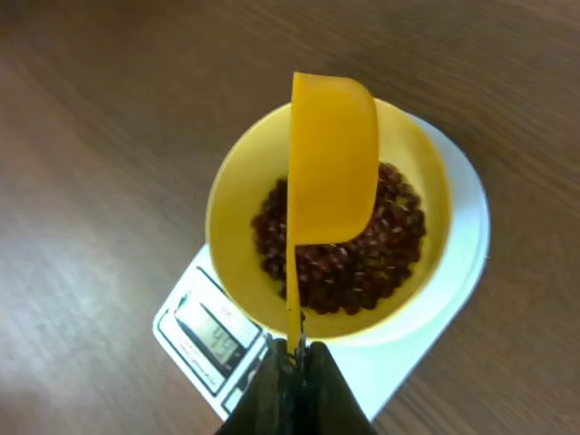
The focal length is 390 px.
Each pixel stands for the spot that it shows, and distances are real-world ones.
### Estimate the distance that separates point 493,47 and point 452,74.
3.2 cm

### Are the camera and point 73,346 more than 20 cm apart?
yes

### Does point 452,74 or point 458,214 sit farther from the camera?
point 452,74

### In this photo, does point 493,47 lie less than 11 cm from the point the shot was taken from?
no

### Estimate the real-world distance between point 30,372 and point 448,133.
38.0 cm

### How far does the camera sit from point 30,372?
33.4 cm

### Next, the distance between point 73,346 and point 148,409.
9.1 cm

